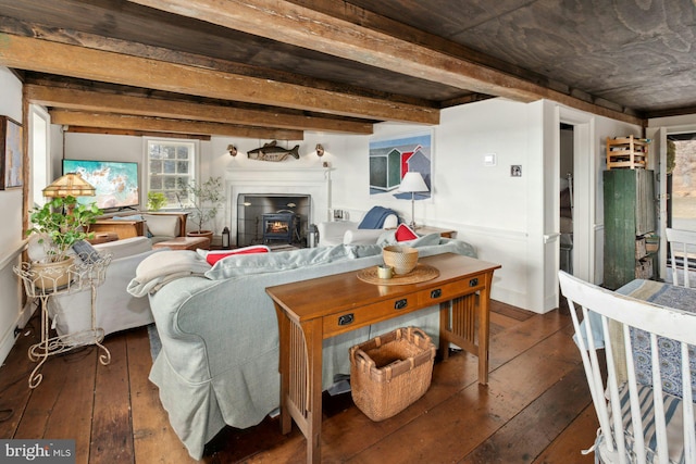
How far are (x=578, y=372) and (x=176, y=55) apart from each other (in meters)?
3.56

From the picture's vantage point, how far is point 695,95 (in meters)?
3.69

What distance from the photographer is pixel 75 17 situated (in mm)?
2016

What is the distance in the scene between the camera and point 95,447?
160 cm

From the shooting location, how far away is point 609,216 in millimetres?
4152

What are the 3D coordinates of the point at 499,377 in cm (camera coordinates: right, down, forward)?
(97, 93, 223)

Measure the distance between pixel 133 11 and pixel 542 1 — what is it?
2182mm

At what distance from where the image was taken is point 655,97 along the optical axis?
3812mm

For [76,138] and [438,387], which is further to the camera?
[76,138]

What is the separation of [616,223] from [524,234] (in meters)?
1.56

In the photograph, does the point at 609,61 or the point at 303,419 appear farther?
the point at 609,61

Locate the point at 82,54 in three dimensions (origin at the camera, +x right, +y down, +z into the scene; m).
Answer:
(-1.72, -1.15, 2.26)

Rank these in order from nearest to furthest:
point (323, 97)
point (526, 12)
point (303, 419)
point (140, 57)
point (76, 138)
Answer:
point (303, 419)
point (526, 12)
point (140, 57)
point (323, 97)
point (76, 138)

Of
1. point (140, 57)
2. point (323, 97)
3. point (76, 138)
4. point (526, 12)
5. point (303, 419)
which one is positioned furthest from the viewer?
point (76, 138)

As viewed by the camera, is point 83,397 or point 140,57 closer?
point 83,397

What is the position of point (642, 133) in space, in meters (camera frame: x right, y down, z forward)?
(4.03, -1.35, 4.79)

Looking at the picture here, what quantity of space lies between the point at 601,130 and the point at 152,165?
6.46m

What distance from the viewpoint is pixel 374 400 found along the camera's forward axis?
1762 millimetres

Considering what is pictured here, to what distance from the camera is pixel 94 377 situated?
2205 millimetres

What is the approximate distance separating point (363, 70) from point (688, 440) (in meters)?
2.93

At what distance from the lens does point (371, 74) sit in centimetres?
311

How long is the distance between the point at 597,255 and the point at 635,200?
2.40 ft

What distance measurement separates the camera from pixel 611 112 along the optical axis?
413 cm
